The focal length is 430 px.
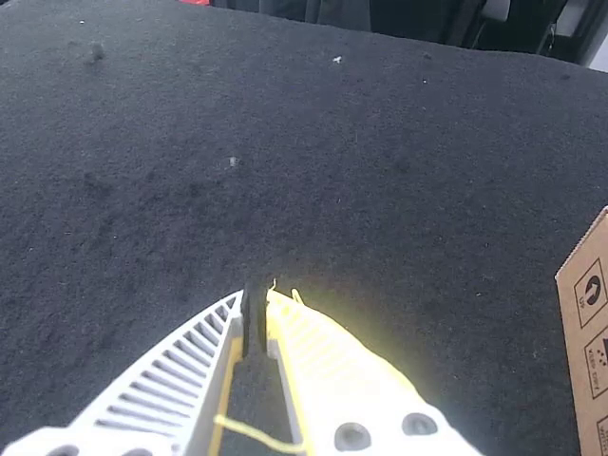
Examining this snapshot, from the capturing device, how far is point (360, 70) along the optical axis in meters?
0.408

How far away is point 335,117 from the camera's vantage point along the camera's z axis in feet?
1.188

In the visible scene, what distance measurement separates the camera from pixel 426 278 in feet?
0.858

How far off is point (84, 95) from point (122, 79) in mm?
38

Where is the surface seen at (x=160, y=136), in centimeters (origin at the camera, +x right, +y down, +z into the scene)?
(-10.6, -6.8, 34.4)

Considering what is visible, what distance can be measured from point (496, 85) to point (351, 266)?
0.249 m

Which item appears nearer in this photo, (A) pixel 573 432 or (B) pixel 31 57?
(A) pixel 573 432

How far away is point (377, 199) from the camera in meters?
0.302

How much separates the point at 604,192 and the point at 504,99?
0.389 ft

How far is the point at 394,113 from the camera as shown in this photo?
36.7 cm

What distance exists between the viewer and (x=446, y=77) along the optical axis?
40.1 cm

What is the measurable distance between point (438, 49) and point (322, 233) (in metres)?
0.267

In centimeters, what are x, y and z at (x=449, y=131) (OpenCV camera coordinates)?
(12.7, -7.4, 35.2)

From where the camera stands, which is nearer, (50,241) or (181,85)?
(50,241)

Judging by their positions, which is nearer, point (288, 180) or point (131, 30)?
point (288, 180)

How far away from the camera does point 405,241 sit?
11.01 inches

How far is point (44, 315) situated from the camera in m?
0.242
